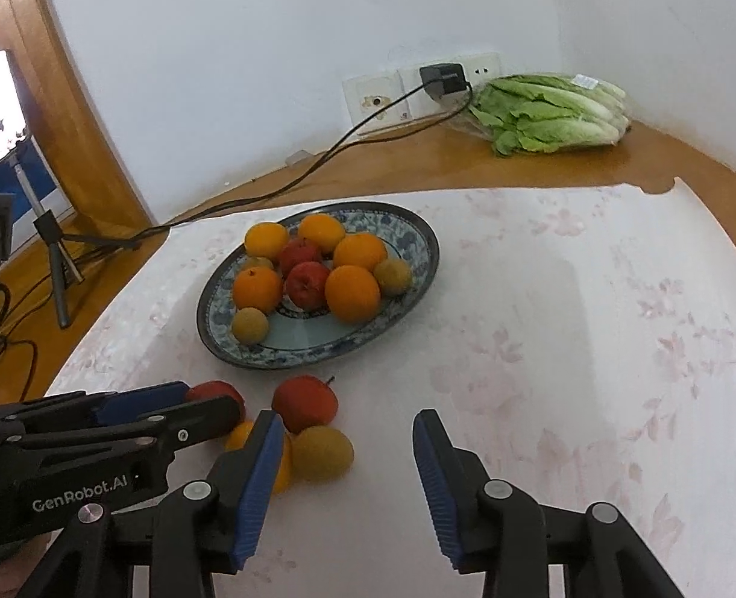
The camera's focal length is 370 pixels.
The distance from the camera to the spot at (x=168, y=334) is 268 mm.
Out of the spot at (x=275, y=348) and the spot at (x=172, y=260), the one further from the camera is the spot at (x=172, y=260).
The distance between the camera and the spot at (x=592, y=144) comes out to 334 mm.
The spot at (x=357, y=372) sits 201 mm from the camera.
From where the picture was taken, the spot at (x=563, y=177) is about 322 mm away.
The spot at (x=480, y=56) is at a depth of 482 mm.
